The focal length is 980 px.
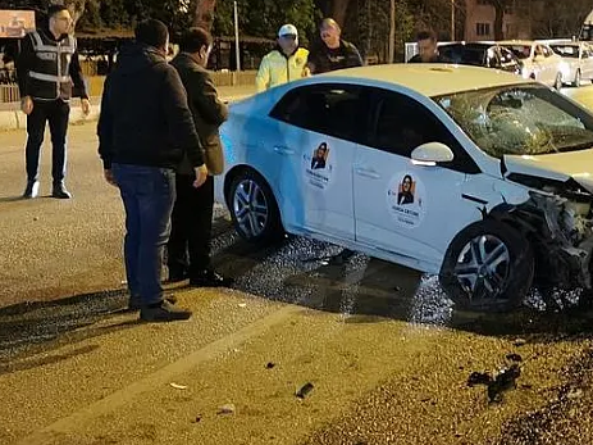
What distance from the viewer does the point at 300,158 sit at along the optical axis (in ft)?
23.7

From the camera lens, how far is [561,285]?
5.69m

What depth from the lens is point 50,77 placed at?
10.1 metres

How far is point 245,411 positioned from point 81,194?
623 cm

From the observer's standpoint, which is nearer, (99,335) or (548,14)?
(99,335)

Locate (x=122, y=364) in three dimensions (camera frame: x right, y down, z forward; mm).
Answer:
(-902, 746, 5497)

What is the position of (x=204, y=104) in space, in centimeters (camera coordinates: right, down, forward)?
(-59, -77, 658)

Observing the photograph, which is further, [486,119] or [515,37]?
[515,37]

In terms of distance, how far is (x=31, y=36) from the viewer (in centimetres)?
1006

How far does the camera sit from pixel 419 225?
20.9 ft

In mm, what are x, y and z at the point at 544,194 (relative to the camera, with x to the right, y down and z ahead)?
(1470, -162, 5721)

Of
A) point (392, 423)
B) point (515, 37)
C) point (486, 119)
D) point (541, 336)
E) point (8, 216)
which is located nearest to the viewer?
point (392, 423)

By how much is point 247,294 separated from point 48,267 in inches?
66.3

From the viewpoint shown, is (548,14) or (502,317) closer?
(502,317)

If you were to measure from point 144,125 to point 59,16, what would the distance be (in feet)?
13.7

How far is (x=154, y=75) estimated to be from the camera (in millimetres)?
5985

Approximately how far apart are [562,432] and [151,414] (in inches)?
74.7

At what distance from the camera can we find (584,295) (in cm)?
566

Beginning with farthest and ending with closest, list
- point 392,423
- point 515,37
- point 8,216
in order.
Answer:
1. point 515,37
2. point 8,216
3. point 392,423

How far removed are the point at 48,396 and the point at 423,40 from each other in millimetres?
7977

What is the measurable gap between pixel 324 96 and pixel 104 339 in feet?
7.90

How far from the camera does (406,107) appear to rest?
21.8 feet

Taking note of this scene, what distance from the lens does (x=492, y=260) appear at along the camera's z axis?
5.85 m
